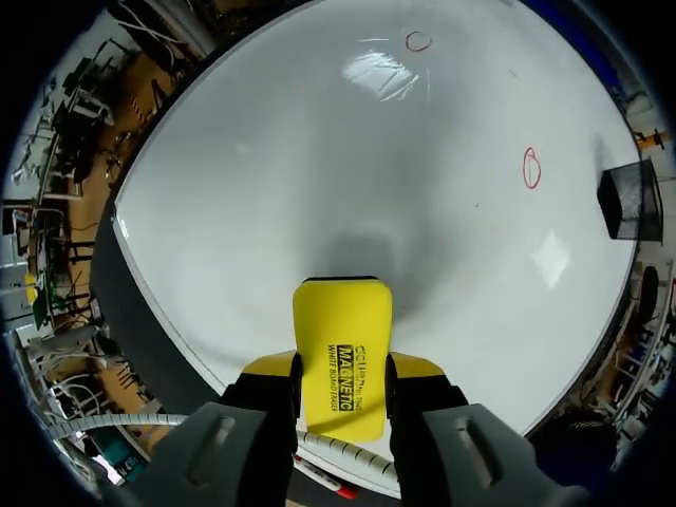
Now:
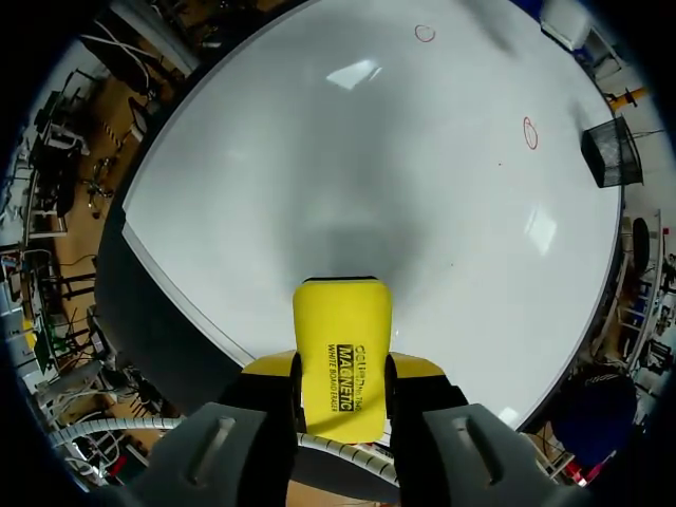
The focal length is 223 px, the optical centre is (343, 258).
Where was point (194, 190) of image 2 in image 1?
[164, 203]
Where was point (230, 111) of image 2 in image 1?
[200, 128]
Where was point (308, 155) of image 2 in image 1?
[253, 184]
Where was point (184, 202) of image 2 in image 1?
[156, 212]
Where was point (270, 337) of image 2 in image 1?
[211, 346]
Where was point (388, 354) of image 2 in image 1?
on the gripper
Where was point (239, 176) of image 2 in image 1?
[196, 198]
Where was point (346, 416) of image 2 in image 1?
moved
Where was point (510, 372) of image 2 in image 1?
hidden
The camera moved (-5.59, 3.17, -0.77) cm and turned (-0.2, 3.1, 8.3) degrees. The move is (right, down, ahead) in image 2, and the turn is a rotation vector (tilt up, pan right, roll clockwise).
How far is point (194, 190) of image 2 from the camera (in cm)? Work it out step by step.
Same point in image 1: (164, 203)
Lens distortion: too large to triangulate
Estimated depth ≈ 15.5 cm
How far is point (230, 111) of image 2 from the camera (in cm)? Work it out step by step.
Same point in image 1: (200, 128)
Lens distortion: too large to triangulate
Estimated depth ≈ 14.9 cm
